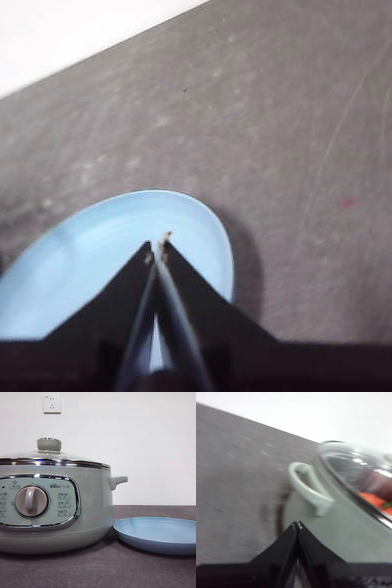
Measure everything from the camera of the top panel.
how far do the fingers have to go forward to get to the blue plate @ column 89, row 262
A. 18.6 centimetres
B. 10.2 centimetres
A
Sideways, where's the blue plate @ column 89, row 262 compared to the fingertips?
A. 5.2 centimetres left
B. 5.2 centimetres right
A
